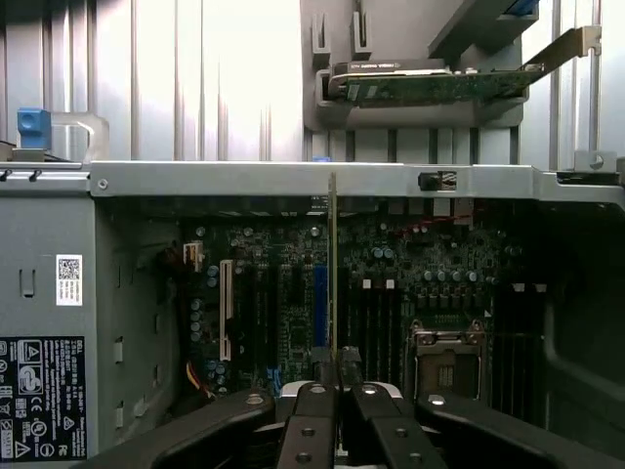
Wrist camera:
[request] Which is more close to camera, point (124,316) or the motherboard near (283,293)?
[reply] point (124,316)
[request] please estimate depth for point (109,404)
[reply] roughly 20.9 cm
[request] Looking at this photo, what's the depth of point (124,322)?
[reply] roughly 22.9 cm
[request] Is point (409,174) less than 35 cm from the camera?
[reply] yes
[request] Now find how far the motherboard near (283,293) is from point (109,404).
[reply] roughly 16.4 cm
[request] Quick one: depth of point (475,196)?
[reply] roughly 19.6 cm
